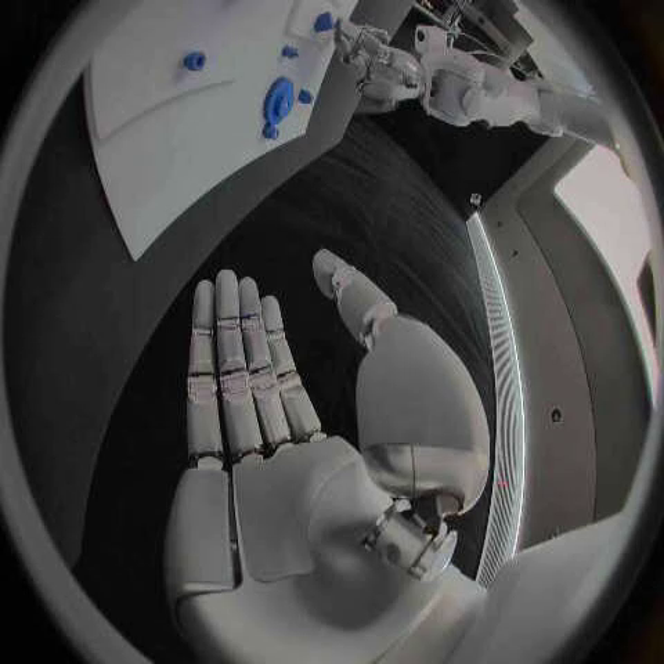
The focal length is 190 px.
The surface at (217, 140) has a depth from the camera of 14.8 cm.
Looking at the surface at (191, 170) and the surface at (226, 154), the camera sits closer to the surface at (191, 170).
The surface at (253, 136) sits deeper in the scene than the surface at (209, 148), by 5.4 cm.
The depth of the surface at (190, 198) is 16.2 cm.
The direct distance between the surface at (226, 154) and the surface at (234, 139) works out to 1.9 cm.
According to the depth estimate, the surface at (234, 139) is 17.0 cm from the camera.
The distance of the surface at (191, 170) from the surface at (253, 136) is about 11.2 cm.
